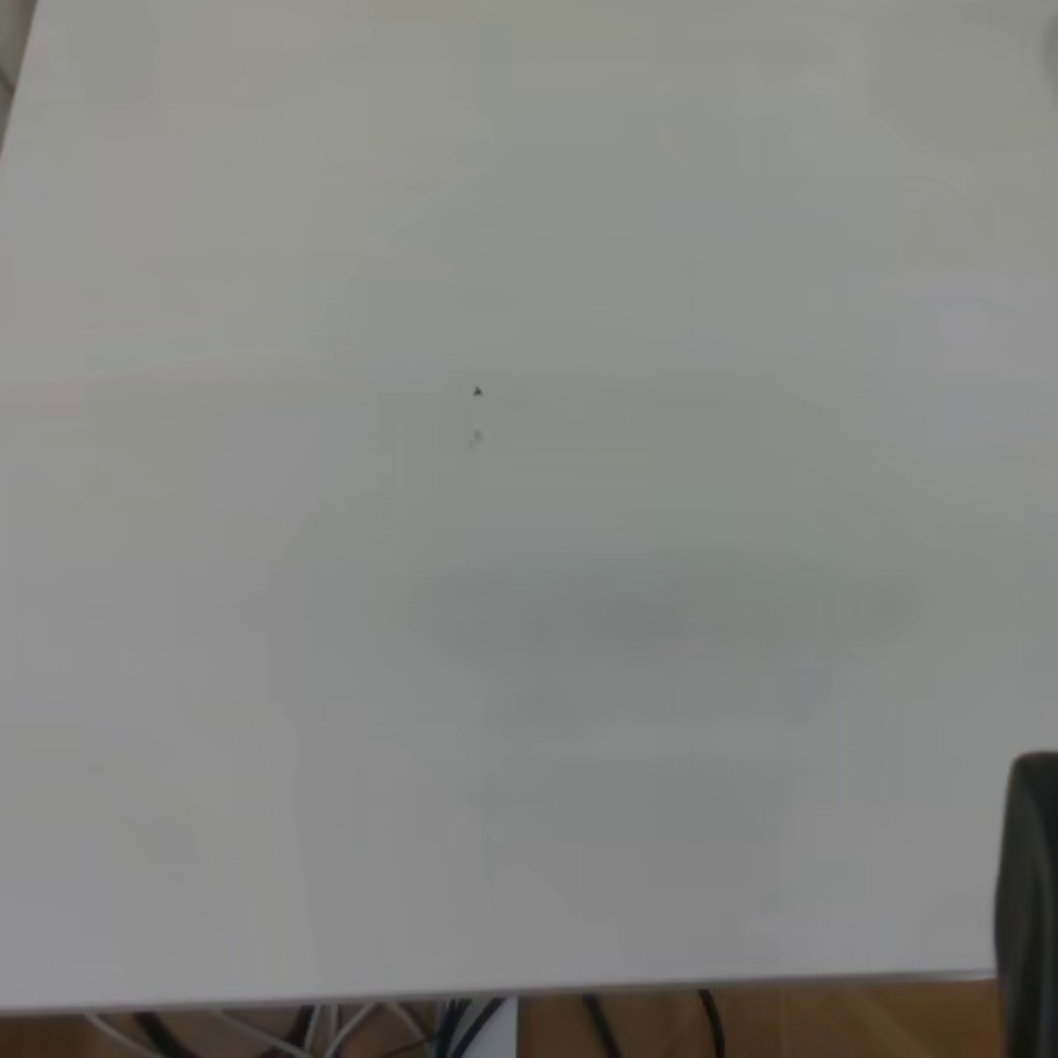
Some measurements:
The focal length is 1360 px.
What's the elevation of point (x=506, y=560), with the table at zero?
0.000 m.
